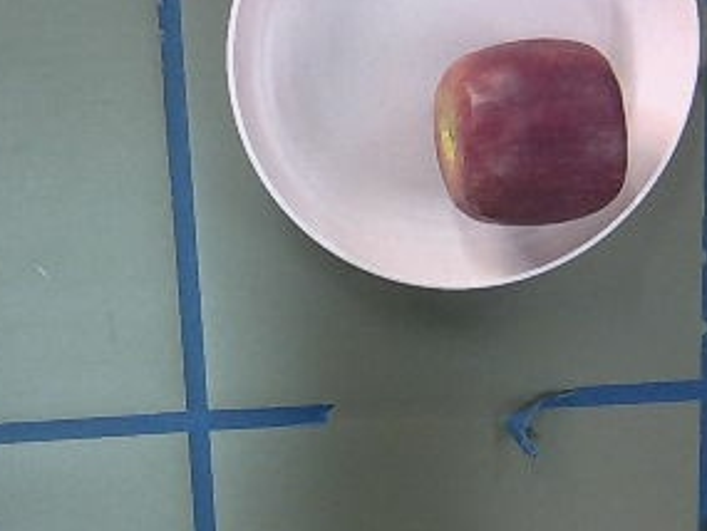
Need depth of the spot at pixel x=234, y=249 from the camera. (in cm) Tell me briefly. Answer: 52.2 centimeters.
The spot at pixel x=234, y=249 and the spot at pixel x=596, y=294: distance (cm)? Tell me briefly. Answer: 16.6 centimeters
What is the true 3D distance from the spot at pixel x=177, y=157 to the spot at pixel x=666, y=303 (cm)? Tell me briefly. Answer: 23.2 centimeters or so.
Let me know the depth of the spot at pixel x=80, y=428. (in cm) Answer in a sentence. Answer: I'd say 53.3 centimeters.
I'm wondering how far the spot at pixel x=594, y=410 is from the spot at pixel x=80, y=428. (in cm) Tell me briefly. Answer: Approximately 23.9 centimeters.
